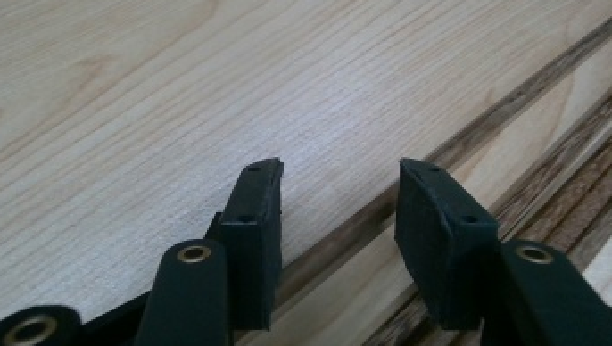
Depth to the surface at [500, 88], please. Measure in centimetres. 14.0
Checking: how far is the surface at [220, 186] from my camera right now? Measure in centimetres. 11.4
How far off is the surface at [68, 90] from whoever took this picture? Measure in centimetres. 12.3
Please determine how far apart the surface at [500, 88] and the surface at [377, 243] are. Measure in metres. 0.077
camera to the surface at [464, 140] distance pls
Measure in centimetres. 12.9
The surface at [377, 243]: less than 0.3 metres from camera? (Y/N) Y
